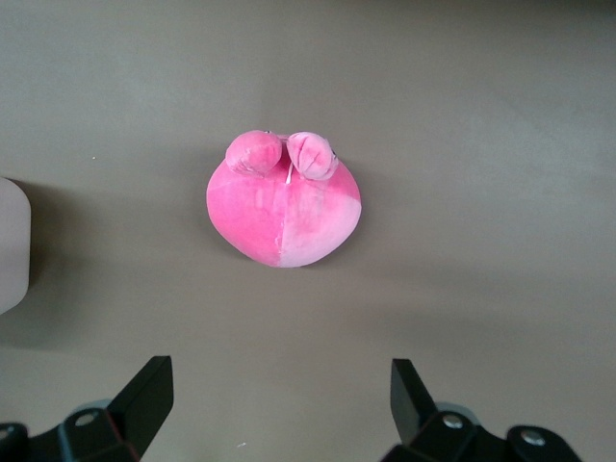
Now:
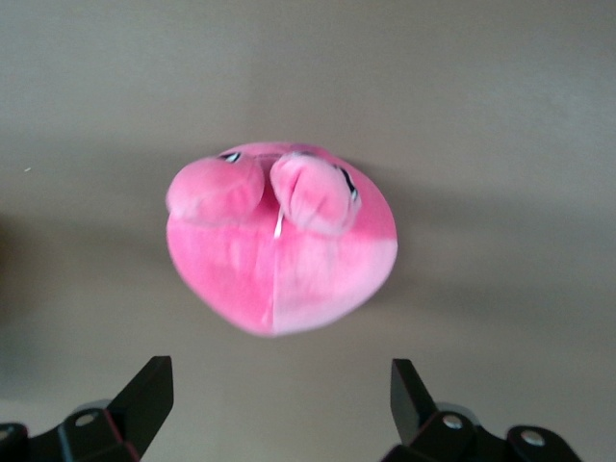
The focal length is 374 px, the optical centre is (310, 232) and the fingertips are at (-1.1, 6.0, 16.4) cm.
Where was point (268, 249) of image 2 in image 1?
[282, 191]
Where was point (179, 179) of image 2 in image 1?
[238, 140]
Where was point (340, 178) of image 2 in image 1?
[327, 144]
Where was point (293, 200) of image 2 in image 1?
[300, 155]
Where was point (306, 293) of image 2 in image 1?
[303, 224]
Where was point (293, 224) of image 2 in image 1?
[298, 173]
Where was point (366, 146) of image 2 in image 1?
[341, 145]
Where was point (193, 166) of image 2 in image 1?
[247, 134]
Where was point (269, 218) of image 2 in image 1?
[283, 172]
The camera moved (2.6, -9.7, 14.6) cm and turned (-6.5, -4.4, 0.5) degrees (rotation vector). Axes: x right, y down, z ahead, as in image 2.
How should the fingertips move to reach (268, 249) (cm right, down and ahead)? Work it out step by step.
In image 1: (282, 191)
Lens distortion: small
With the camera's turn undone = (282, 191) rotated by (6.5, 4.4, -0.5) degrees = (310, 148)
Parallax in y = 148 - 249 = -101 px
Pixels from centre = 148 - 232 = -84 px
Depth = (focal length * move down - pixels from centre * move ahead) / parallax = (374 * (-9.7) - (-84) * 14.6) / (-101) = (-3627.8 - (-1226.4)) / (-101) = -2401.4 / (-101) = 23.8 cm
Right of the camera = (x - centre x) * depth / focal length = (268 - 310) * 23.8 / 374 = -2.7 cm
Down from the camera = (y - centre y) * depth / focal length = (249 - 232) * 23.8 / 374 = 1.1 cm
Offset = (right, down, depth) - fingertips = (-2.7, 1.1, 23.8) - (-1.1, 6.0, 16.4) = (-1.6, -4.9, 7.4) cm
Is that point where the fingertips would close? no
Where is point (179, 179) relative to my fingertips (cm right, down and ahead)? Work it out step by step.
In image 1: (238, 140)
Lens distortion: small
With the camera's turn undone = (238, 140) rotated by (6.5, 4.4, -0.5) degrees = (264, 95)
Parallax in x = 264 - 179 = 85 px
Pixels from centre = 264 - 310 = -46 px
Depth = (focal length * move right - pixels from centre * move ahead) / parallax = (374 * 2.6 - (-46) * 14.6) / 85 = (972.4 - (-671.6)) / 85 = 1644 / 85 = 19.3 cm
Right of the camera = (x - centre x) * depth / focal length = (179 - 310) * 19.3 / 374 = -6.8 cm
Down from the camera = (y - centre y) * depth / focal length = (179 - 232) * 19.3 / 374 = -2.7 cm
Offset = (right, down, depth) - fingertips = (-6.8, -2.7, 19.3) - (-1.1, 6.0, 16.4) = (-5.7, -8.7, 2.9) cm
Is that point where the fingertips would close? no
